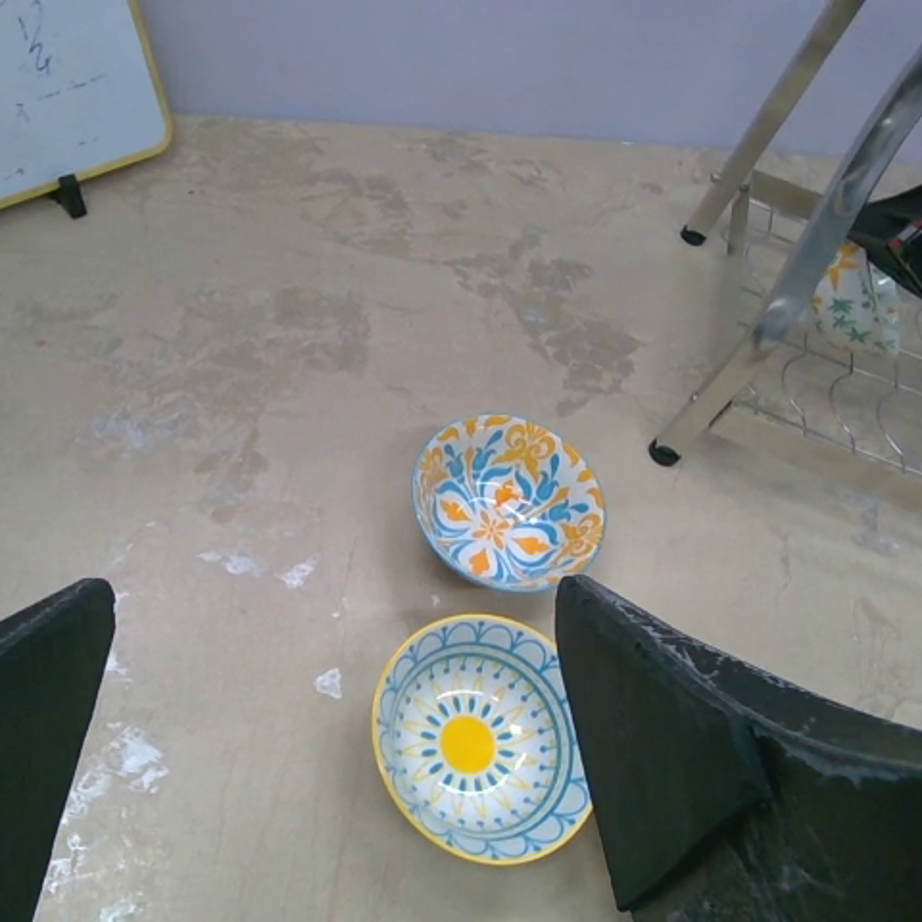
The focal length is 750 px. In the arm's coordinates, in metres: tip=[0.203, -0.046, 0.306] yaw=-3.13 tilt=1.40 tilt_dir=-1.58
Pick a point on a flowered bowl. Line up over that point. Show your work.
Flowered bowl: pixel (473, 728)
Going straight down, the gripper lands at: (276, 811)
Offset right in the image: about 0.108 m
Offset up in the image: about 0.043 m
Image right, in the arm's axes = (cos(yaw), sin(yaw)) = (cos(-3.13), sin(-3.13)) = (-1.000, -0.012)
Image up, in the arm's axes = (-sin(yaw), cos(yaw)) = (0.012, -1.000)
Move = offset right * image right + offset up * image up = 0.108 * (-1.000, -0.012) + 0.043 * (0.012, -1.000) = (-0.107, -0.044) m
Target = tip + move = (0.203, -0.046) + (-0.107, -0.044) = (0.096, -0.090) m
Length of the move = sqrt((-0.107)^2 + (-0.044)^2) = 0.116 m
Already lined up (within 0.02 m)? 0.116 >= 0.02, so no
